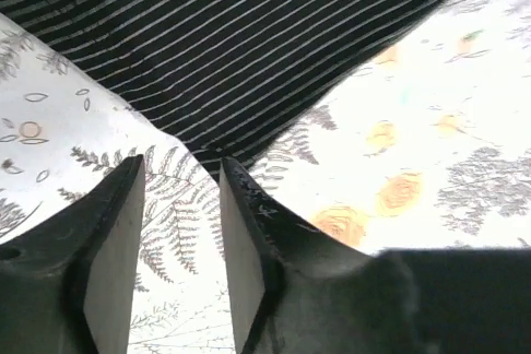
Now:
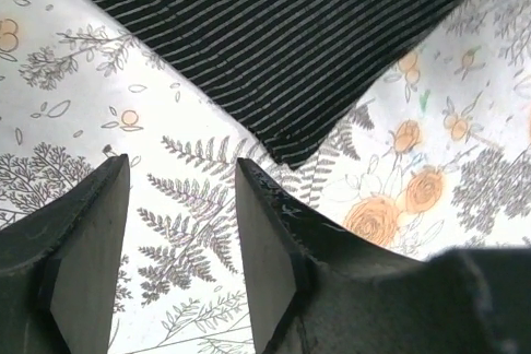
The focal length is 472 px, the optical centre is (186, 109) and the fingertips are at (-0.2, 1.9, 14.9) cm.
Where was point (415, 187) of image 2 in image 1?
[388, 191]
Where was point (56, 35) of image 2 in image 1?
out of view
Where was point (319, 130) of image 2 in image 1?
[267, 135]
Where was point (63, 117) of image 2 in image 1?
out of view
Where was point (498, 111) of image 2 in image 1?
[501, 104]
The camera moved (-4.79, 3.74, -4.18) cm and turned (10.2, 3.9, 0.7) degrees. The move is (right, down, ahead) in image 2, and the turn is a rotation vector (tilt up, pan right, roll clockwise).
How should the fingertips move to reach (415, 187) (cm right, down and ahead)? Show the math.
Match in image 1: (388, 191)
Lens distortion: small
With the camera's turn undone = (388, 191) rotated by (-10.2, -3.9, -0.7) degrees = (361, 275)
Shift in y = 275 - 187 = 88 px
Pixels from centre = 275 - 109 = 166 px
Depth = (focal length * move down - pixels from centre * move ahead) / shift = (472 * 3.74 - 166 * (-4.18)) / 88 = (1765.28 - (-693.88)) / 88 = 2459.16 / 88 = 27.9 cm
Right of the camera = (x - centre x) * depth / focal length = (415 - 186) * 27.9 / 472 = 13.5 cm
Down from the camera = (y - centre y) * depth / focal length = (187 - 109) * 27.9 / 472 = 4.6 cm
Offset = (right, down, depth) - fingertips = (13.5, 4.6, 27.9) - (-0.2, 1.9, 14.9) = (13.7, 2.7, 13.0) cm
Is that point where the fingertips would close? no
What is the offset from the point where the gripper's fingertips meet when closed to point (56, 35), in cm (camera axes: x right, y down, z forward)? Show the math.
Match in image 1: out of view, so can't triangulate
Estimated depth: about 20.2 cm
Right of the camera = (x - centre x) * depth / focal length = (56 - 186) * 20.2 / 472 = -5.6 cm
Down from the camera = (y - centre y) * depth / focal length = (35 - 109) * 20.2 / 472 = -3.2 cm
Offset = (right, down, depth) - fingertips = (-5.6, -3.2, 20.2) - (-0.2, 1.9, 14.9) = (-5.4, -5.1, 5.3) cm
Is that point where the fingertips would close? no
